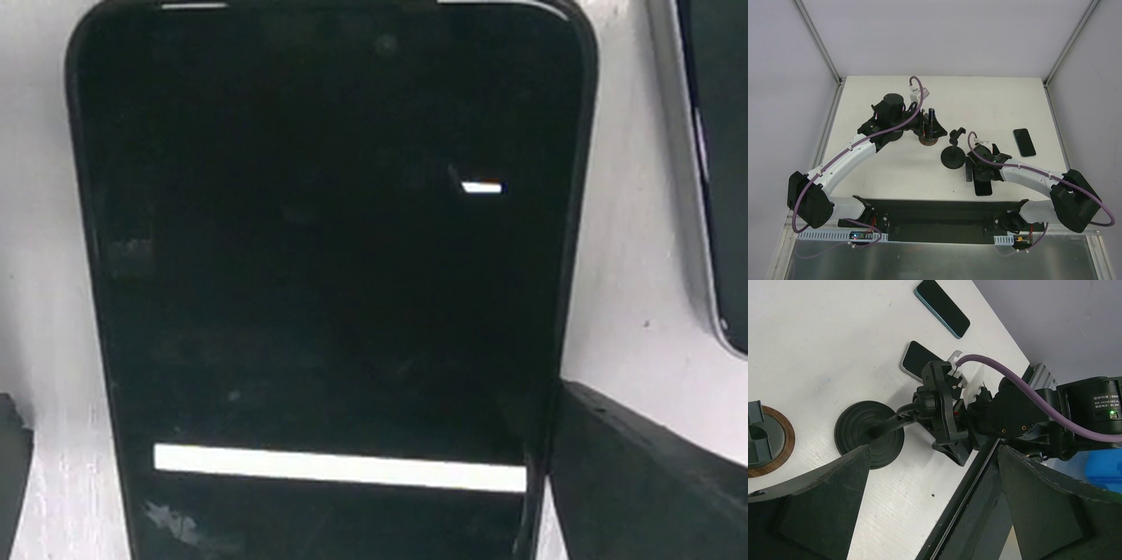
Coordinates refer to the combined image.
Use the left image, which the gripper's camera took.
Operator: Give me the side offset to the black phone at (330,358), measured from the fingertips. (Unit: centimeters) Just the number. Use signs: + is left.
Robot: -0.8
